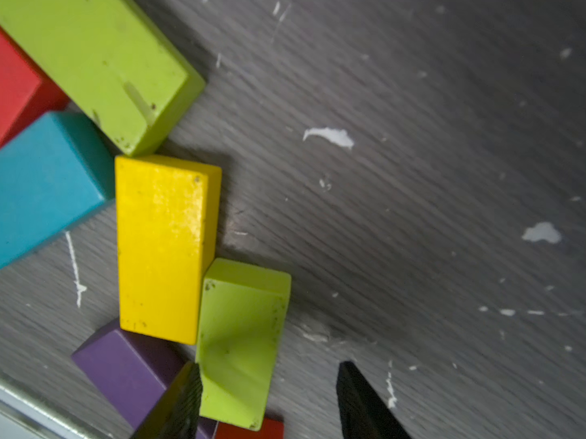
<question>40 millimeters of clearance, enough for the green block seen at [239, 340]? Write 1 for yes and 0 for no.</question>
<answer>1</answer>
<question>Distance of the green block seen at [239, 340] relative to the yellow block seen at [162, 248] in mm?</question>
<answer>40 millimeters</answer>
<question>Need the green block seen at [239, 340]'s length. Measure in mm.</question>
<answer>61 millimeters</answer>
